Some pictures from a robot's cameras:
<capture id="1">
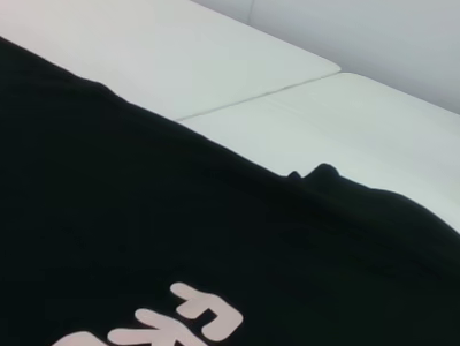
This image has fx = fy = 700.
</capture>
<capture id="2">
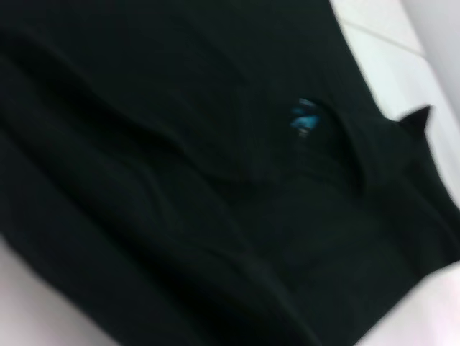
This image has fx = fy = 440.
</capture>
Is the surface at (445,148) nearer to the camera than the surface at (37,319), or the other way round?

The surface at (37,319) is nearer.

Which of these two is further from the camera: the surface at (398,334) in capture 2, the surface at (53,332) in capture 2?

Looks like the surface at (398,334) in capture 2.

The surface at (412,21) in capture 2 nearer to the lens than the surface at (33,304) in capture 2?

No.

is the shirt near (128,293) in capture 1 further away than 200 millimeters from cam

Yes.

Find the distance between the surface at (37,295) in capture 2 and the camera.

Estimated at 182 millimeters.

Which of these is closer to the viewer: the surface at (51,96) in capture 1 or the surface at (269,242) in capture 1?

The surface at (269,242) in capture 1 is the nearer one.

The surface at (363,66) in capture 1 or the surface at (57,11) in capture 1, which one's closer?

The surface at (57,11) in capture 1.

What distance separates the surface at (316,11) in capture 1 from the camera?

That's 912 millimeters.

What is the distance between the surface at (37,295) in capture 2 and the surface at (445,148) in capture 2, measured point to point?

Estimated: 699 millimeters.

